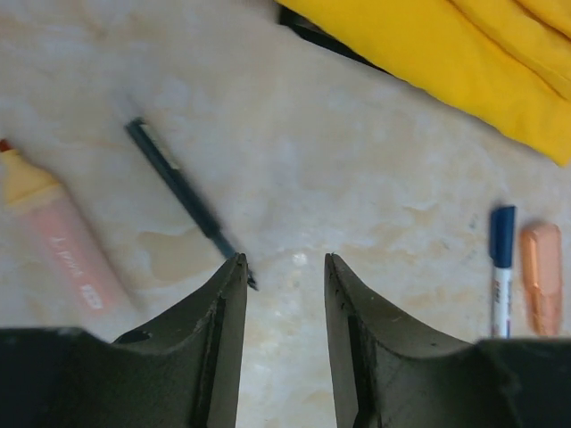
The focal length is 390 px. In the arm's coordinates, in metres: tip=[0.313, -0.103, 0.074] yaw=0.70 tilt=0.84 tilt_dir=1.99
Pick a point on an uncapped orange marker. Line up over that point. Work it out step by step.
Uncapped orange marker: at (59, 230)
Spot straight below the gripper: (252, 241)
Offset right in the picture ≈ -0.090 m
Offset up in the picture ≈ 0.010 m
Picture right, in the arm's axes = (cos(yaw), sin(yaw)) = (cos(0.70), sin(0.70)) = (0.765, 0.644)
Picture up, in the arm's axes = (-sin(yaw), cos(yaw)) = (-0.644, 0.765)
Move = offset right · picture right + offset up · picture up = -0.090 · (0.765, 0.644) + 0.010 · (-0.644, 0.765) = (-0.075, -0.050) m
Goal = tip + move = (0.313, -0.103) + (-0.075, -0.050) = (0.238, -0.153) m
Distance to move = √((-0.075)² + (-0.050)²) = 0.090 m
Lined up already (within 0.02 m)? 0.090 ≥ 0.02, so no
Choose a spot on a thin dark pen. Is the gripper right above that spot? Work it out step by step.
Thin dark pen: at (186, 200)
Spot straight below the gripper: (252, 241)
Offset right in the picture ≈ -0.035 m
Offset up in the picture ≈ 0.023 m
Picture right, in the arm's axes = (cos(yaw), sin(yaw)) = (cos(0.70), sin(0.70)) = (0.765, 0.644)
Picture up, in the arm's axes = (-sin(yaw), cos(yaw)) = (-0.644, 0.765)
Move = offset right · picture right + offset up · picture up = -0.035 · (0.765, 0.644) + 0.023 · (-0.644, 0.765) = (-0.042, -0.005) m
Goal = tip + move = (0.313, -0.103) + (-0.042, -0.005) = (0.271, -0.108) m
Distance to move = √((-0.042)² + (-0.005)²) = 0.042 m
Lined up (within 0.02 m)? 0.042 ≥ 0.02, so no
